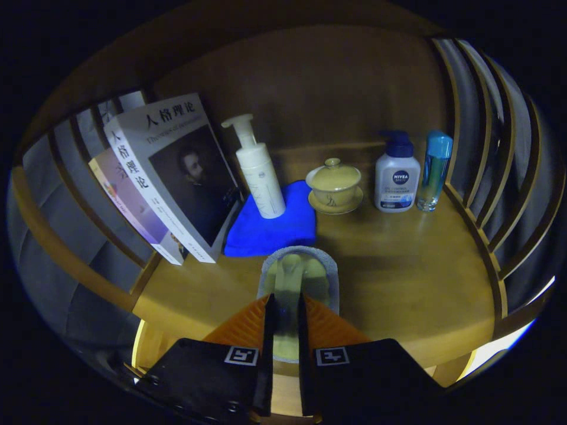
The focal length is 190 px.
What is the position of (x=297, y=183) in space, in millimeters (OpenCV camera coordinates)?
(27, -66, 373)

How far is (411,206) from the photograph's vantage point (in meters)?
0.269

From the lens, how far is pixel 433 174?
0.206 meters

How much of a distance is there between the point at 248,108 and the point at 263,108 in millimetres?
26

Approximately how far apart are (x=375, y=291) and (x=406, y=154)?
20.0 centimetres

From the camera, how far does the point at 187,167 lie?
0.244 metres

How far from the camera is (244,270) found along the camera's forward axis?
260mm

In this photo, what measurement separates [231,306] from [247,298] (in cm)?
2.4

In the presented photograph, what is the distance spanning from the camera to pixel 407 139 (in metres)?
0.197

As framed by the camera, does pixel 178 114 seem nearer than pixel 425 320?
No

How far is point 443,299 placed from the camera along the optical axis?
0.140 meters

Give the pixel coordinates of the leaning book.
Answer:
[174,171]

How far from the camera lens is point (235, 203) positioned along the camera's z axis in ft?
1.188

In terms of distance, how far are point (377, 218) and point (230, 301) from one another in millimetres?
254

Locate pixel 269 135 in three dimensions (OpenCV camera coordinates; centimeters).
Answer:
(-2.7, -15.8, 32.0)

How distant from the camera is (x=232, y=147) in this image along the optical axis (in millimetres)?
343

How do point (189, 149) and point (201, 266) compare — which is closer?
point (189, 149)

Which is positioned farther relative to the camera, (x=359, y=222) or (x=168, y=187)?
(x=359, y=222)

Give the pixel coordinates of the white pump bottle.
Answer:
(397, 180)
